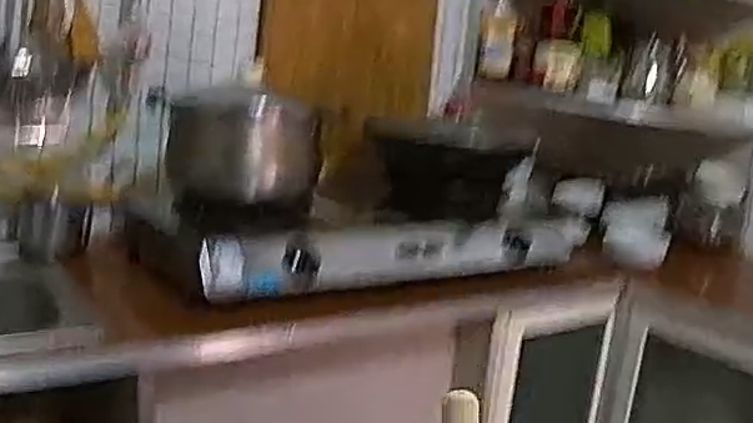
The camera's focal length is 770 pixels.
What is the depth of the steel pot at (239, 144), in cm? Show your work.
Real size ≈ 17.7 cm
Edges: (241, 85), (241, 205)
Size in the image = 205 - 85 = 120 px
Distance = focal length · real size / size in the image = 770 · 17.7 / 120 = 113.6 cm
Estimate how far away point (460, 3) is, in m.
1.76
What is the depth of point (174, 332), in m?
0.90
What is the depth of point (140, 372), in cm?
86.6
